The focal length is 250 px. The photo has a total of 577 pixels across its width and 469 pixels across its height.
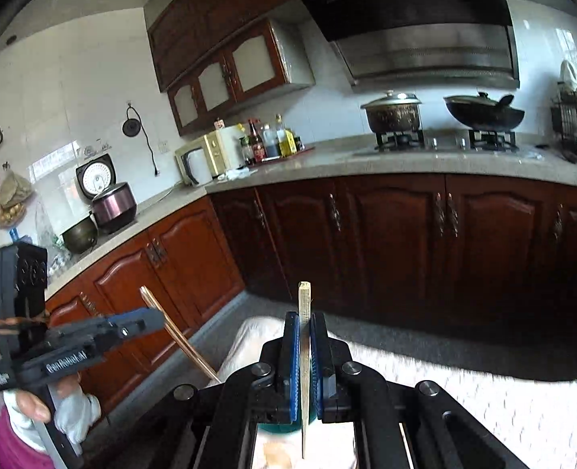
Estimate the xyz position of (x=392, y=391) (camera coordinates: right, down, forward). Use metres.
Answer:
(0.034, 0.051, 0.064)

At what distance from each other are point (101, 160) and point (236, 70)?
967mm

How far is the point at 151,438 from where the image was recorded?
4.2 cm

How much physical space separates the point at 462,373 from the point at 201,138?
1.655 meters

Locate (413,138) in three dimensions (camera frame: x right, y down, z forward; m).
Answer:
(0.523, -0.422, 0.909)

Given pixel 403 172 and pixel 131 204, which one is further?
pixel 131 204

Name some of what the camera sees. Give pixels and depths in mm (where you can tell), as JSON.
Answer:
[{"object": "stone counter", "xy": [336, 164], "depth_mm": 842}, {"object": "teal cup", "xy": [280, 428]}, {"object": "wok", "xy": [483, 112], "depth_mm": 570}, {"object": "single pale chopstick", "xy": [304, 297], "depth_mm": 113}, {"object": "pot", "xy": [393, 112], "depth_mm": 790}]

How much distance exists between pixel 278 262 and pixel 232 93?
1.030 metres

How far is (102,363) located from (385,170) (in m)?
1.536

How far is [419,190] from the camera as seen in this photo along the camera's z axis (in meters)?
0.720

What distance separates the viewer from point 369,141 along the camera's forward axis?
1146 mm

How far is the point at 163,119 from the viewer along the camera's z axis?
63.25 inches

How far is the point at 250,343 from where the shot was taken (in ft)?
1.670

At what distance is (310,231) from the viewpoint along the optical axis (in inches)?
42.48

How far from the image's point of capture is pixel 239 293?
1.611 metres

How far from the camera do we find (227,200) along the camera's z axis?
1.299m

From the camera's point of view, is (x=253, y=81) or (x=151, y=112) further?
(x=151, y=112)

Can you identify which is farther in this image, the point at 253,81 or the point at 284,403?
the point at 253,81
